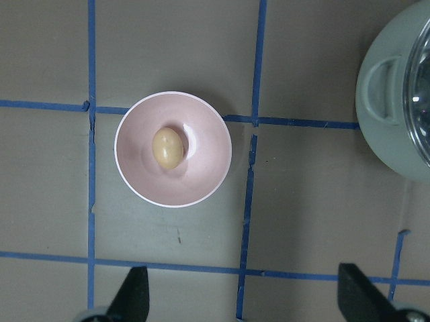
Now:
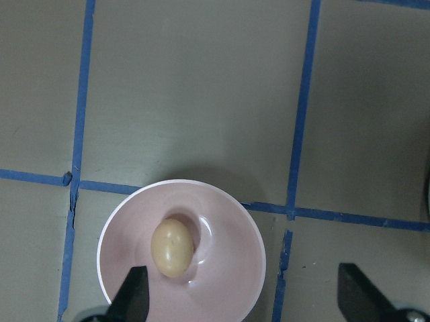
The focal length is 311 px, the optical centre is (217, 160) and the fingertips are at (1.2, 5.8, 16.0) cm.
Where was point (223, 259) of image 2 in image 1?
[206, 157]
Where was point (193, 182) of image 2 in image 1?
[177, 94]
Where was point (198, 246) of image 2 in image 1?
[187, 149]
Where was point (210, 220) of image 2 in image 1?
[195, 129]
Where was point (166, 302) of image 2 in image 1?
[166, 187]
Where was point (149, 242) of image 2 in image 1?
[151, 147]
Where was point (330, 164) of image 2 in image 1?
[282, 82]
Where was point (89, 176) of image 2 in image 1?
[102, 103]
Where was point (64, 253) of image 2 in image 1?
[89, 162]
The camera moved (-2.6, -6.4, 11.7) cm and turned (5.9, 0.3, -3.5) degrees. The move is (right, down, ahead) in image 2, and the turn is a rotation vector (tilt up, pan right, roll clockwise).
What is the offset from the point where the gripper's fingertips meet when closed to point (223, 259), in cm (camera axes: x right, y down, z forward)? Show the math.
In image 1: (206, 157)
Lens distortion: small
With the camera's turn undone = (206, 157) rotated by (-5.9, -0.3, 3.5) degrees = (204, 188)
Shift in y = 188 − 259 = -71 px
Pixels from centre = 188 − 160 = 28 px
Depth = (focal length × move down − pixels from centre × move ahead) / shift = (311 × (-6.4) − 28 × 11.7) / (-71) = (-1990.4 − 327.6) / (-71) = -2318 / (-71) = 32.6 cm
Right of the camera = (x − centre x) × depth / focal length = (223 − 217) × 32.6 / 311 = 0.6 cm
Down from the camera = (y − centre y) × depth / focal length = (259 − 160) × 32.6 / 311 = 10.4 cm
Offset = (right, down, depth) − fingertips = (0.6, 10.4, 32.6) − (1.2, 5.8, 16.0) = (-0.6, 4.6, 16.6) cm
Between the fingers? no
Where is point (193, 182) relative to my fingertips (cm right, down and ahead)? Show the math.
In image 1: (177, 94)
Lens distortion: small
With the camera's turn undone = (177, 94) rotated by (-5.9, -0.3, 3.5) degrees = (179, 125)
Shift in y = 125 − 182 = -57 px
Pixels from centre = 125 − 160 = -35 px
Depth = (focal length × move down − pixels from centre × move ahead) / shift = (311 × (-6.4) − (-35) × 11.7) / (-57) = (-1990.4 − (-409.5)) / (-57) = -1580.9 / (-57) = 27.7 cm
Right of the camera = (x − centre x) × depth / focal length = (193 − 217) × 27.7 / 311 = -2.1 cm
Down from the camera = (y − centre y) × depth / focal length = (182 − 160) × 27.7 / 311 = 2.0 cm
Offset = (right, down, depth) − fingertips = (-2.1, 2.0, 27.7) − (1.2, 5.8, 16.0) = (-3.3, -3.8, 11.7) cm
Between the fingers? no
